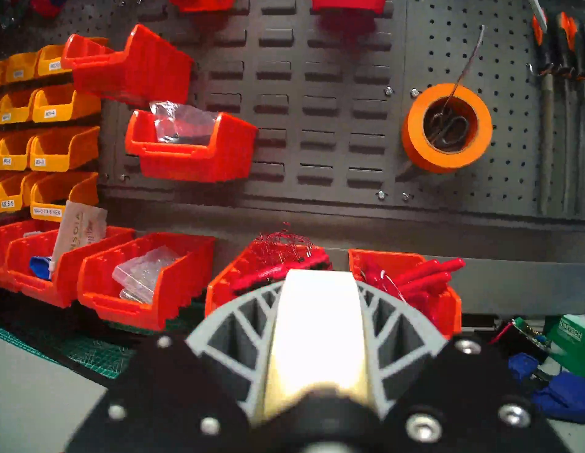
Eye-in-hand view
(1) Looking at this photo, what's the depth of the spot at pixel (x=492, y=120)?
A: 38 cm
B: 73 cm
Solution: A: 38 cm
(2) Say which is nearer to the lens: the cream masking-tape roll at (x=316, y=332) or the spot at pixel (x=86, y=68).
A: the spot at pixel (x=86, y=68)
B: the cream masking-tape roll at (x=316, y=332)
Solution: B: the cream masking-tape roll at (x=316, y=332)
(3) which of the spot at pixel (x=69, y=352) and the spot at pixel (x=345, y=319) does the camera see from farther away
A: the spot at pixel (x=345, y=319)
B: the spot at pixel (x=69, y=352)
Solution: B: the spot at pixel (x=69, y=352)
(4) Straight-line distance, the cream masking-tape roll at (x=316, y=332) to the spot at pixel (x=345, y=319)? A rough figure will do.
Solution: 1 cm.
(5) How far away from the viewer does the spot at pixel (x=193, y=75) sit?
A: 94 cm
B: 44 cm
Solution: B: 44 cm
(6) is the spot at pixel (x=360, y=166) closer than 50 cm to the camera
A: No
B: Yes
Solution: B: Yes
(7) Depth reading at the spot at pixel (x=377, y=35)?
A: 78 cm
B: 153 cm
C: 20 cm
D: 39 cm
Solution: D: 39 cm
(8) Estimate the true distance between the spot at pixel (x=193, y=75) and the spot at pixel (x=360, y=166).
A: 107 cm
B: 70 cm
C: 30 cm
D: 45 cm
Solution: C: 30 cm
